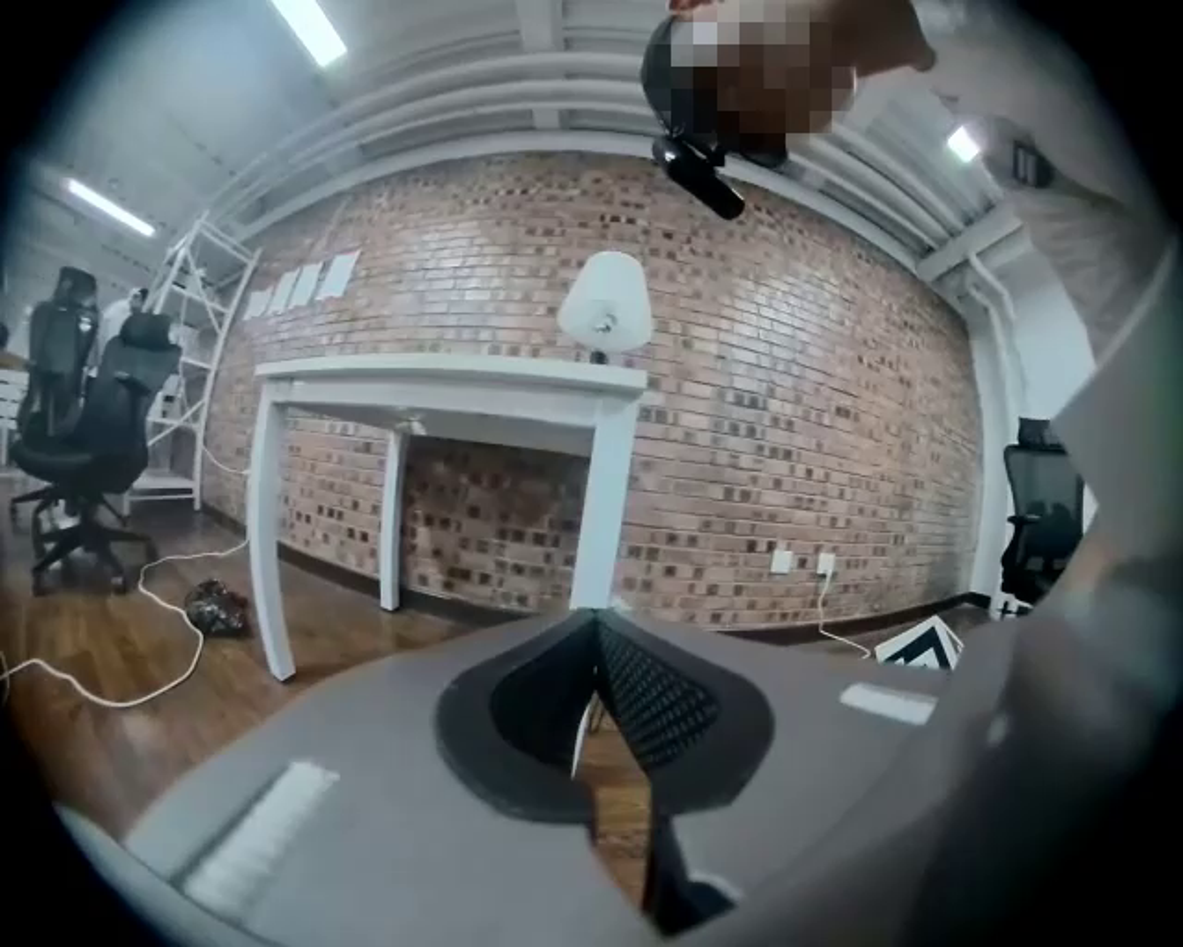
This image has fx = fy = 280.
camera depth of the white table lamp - 55 centimeters
